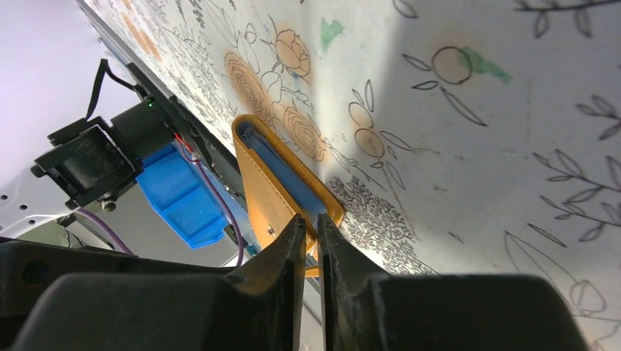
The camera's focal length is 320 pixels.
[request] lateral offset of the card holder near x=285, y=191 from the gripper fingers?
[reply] Left by 13 mm.
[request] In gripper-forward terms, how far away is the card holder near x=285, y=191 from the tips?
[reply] 12 mm.
